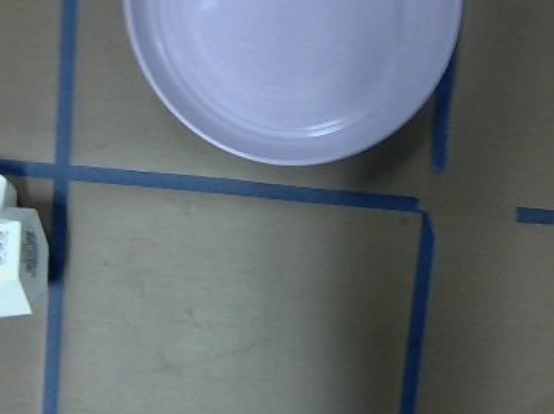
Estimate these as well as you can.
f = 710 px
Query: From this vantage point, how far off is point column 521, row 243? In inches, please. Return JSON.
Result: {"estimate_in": 18.2}
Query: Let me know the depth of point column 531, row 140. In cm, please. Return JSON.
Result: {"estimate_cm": 45.3}
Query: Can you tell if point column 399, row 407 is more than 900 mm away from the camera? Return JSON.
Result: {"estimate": false}
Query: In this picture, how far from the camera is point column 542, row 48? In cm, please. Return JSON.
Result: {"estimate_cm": 44.4}
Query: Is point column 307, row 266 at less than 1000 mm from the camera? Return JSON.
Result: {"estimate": true}
